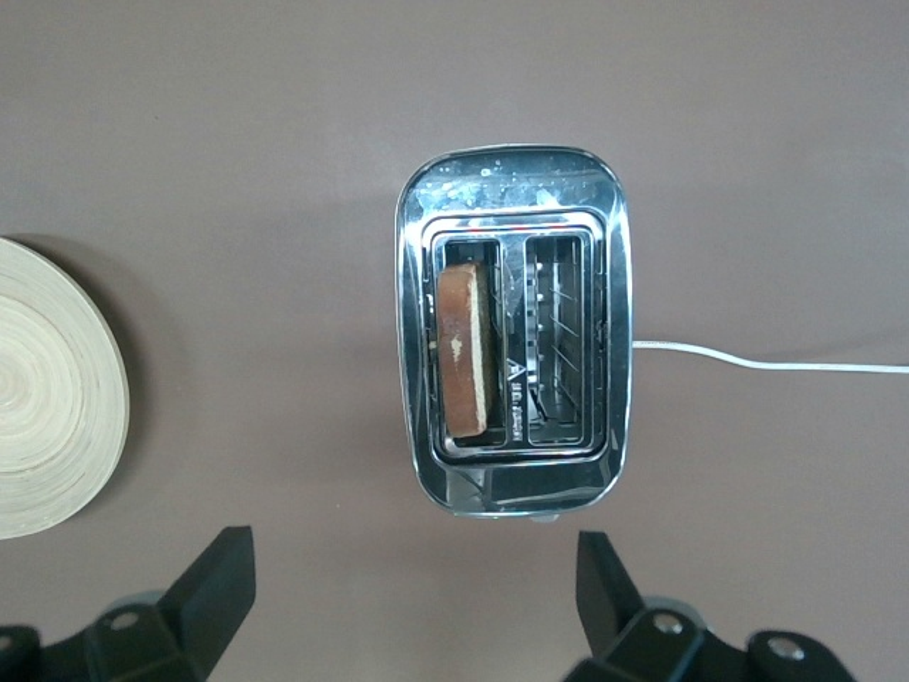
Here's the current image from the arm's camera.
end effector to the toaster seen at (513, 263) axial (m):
0.205
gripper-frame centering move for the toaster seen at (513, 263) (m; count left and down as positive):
[-0.049, -0.088]
